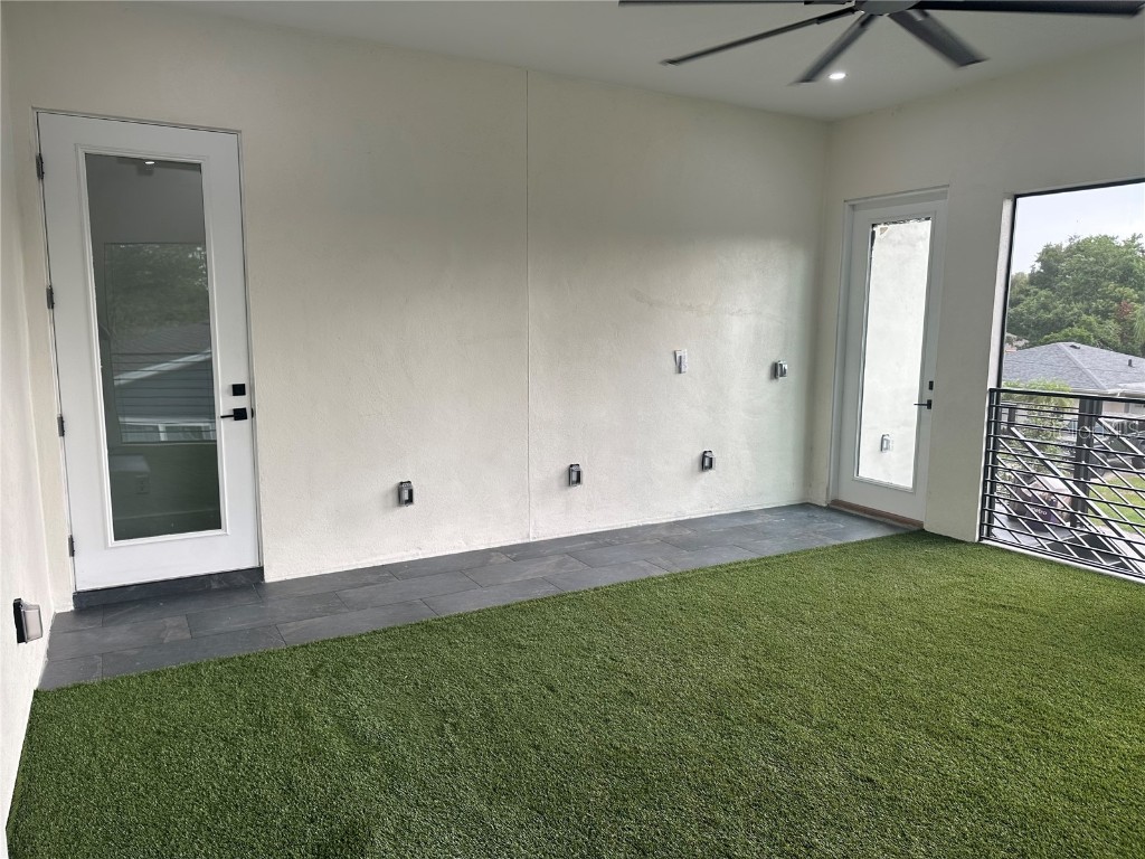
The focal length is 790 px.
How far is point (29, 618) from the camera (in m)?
2.849
